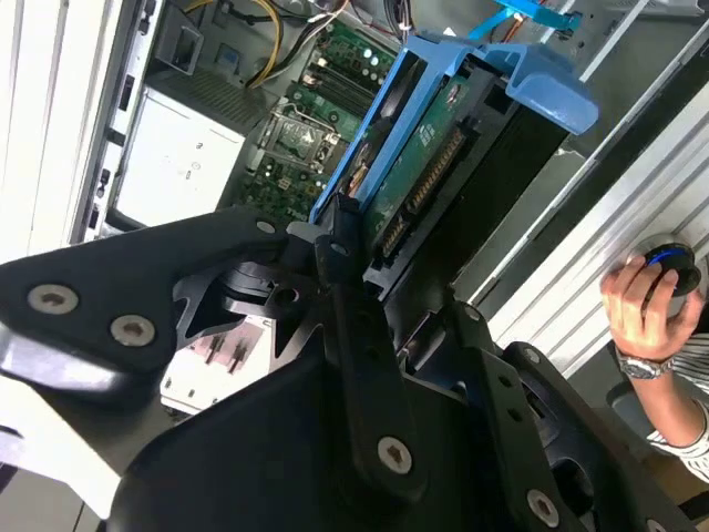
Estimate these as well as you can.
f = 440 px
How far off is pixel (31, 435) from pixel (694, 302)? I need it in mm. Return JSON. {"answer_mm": 645}
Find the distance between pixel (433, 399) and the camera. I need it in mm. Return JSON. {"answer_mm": 88}
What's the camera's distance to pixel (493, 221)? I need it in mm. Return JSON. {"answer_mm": 119}
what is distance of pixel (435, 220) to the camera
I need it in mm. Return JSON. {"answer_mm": 122}
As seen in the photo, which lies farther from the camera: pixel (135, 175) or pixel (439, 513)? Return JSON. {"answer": "pixel (135, 175)"}
